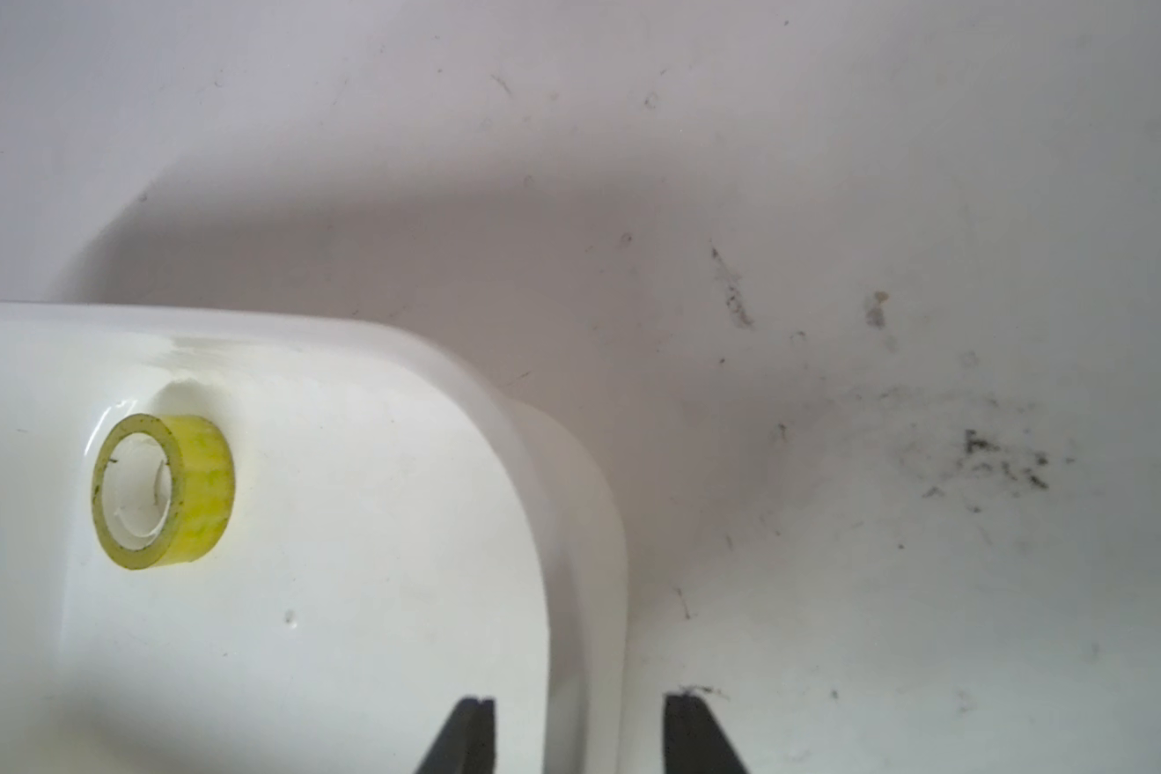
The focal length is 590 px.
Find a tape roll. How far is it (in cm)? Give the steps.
Position in the image: (139, 505)
Opposite edges: (91, 491), (233, 491)
Apparent size = 233 - 91 = 142 px
True size: about 5.0 cm
Distance from the camera = focal length * true size / apparent size = 590 * 5.0 / 142 = 20.8 cm
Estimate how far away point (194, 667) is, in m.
0.206
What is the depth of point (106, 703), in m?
0.220
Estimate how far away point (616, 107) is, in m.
0.165
